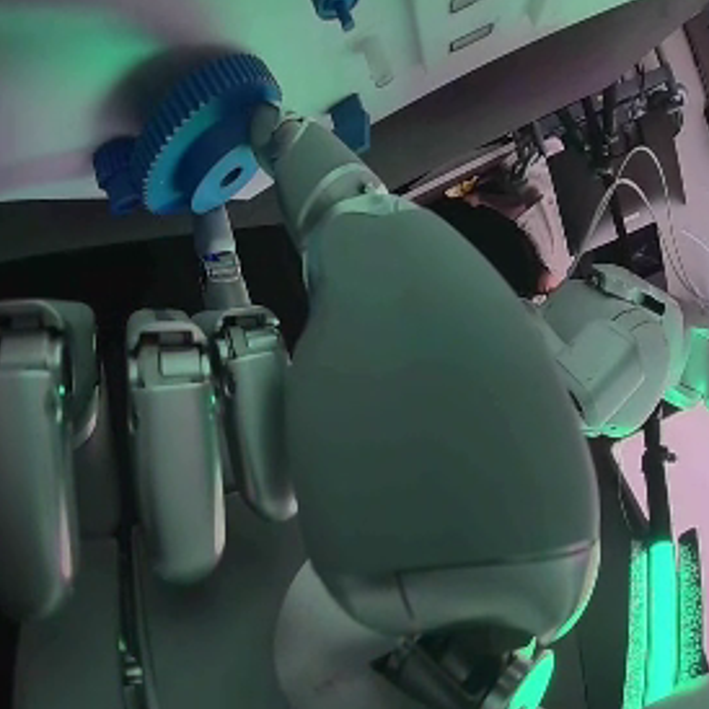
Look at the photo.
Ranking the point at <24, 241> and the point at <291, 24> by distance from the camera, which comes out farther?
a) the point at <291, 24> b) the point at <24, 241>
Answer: b
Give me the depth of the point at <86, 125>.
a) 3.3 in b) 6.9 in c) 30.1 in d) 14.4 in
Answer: a
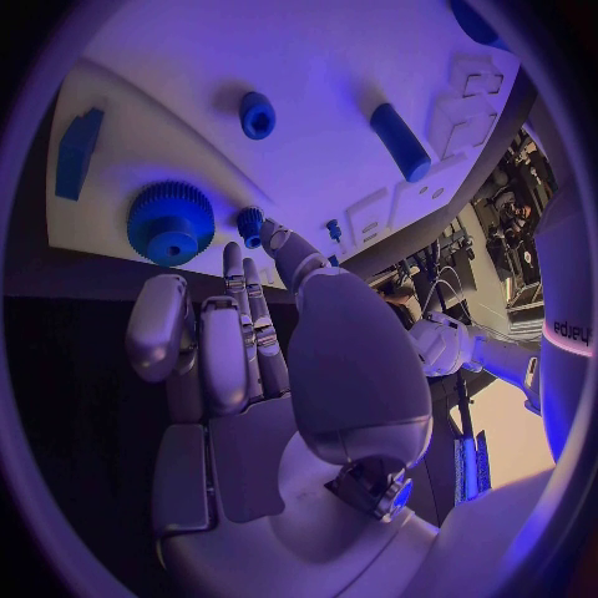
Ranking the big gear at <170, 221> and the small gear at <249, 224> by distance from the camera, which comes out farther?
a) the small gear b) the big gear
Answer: a
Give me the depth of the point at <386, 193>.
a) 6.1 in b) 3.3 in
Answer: a
